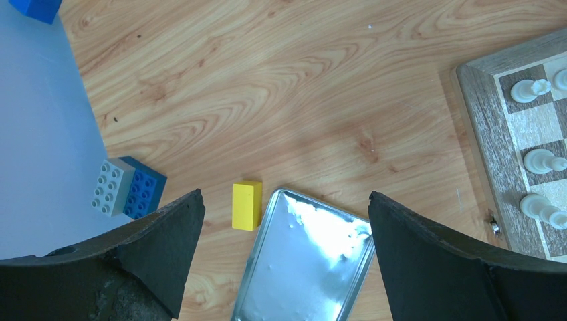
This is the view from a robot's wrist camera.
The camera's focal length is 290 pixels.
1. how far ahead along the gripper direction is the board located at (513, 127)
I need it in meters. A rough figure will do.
Estimated 0.09 meters.
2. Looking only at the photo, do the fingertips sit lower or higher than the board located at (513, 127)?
The fingertips are lower in the photo.
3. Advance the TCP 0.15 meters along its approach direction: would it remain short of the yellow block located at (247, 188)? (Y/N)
N
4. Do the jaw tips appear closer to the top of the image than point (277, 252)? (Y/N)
Y.
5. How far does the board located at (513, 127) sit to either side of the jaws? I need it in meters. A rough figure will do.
0.18 meters to the right to line up with the board located at (513, 127).
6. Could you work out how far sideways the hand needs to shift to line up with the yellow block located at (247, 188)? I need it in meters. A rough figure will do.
0.04 meters to the left, approximately.
